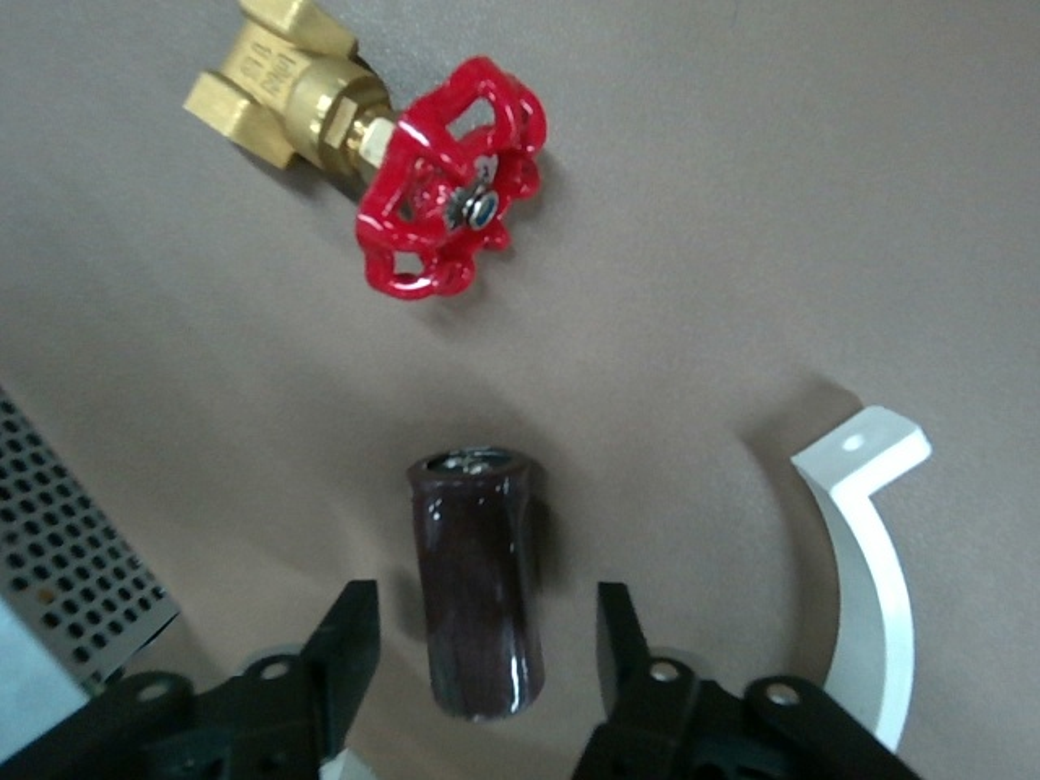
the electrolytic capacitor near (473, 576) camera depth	0.146 metres.
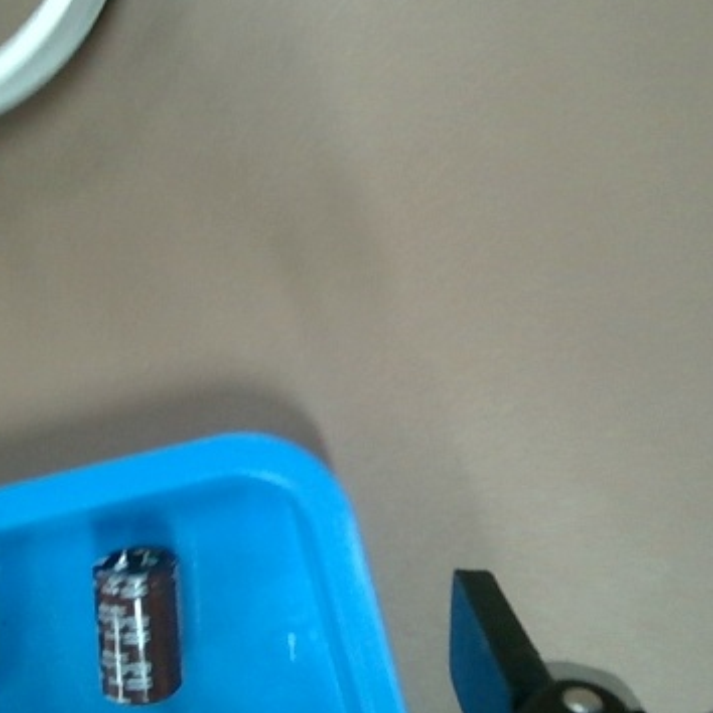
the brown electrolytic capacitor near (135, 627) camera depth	0.242 metres.
